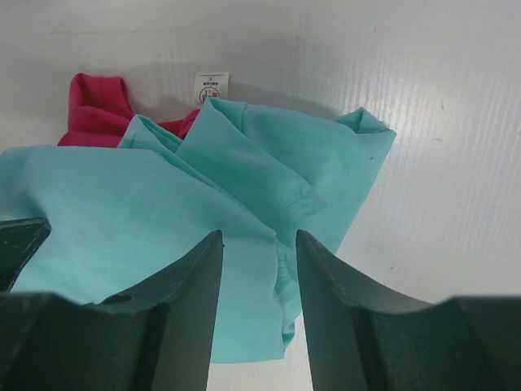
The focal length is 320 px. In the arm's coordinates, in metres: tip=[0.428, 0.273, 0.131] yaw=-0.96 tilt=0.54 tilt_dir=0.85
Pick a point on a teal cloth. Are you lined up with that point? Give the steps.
Teal cloth: at (256, 173)
Going straight down, the gripper lands at: (264, 220)
Gap right in the image ~ -0.008 m
Gap up in the image ~ 0.018 m
Image right, in the arm's axes = (cos(yaw), sin(yaw)) = (cos(-0.96), sin(-0.96)) = (0.574, -0.819)
Image up, in the arm's axes = (-sin(yaw), cos(yaw)) = (0.819, 0.574)
Move = gap right * image right + gap up * image up = -0.008 * (0.574, -0.819) + 0.018 * (0.819, 0.574) = (0.010, 0.017) m
Goal = tip + move = (0.428, 0.273) + (0.010, 0.017) = (0.438, 0.290) m
Distance to move = sqrt(0.010**2 + 0.017**2) = 0.01972 m
Lined up (within 0.02 m)? 0.01972 < 0.02, so yes
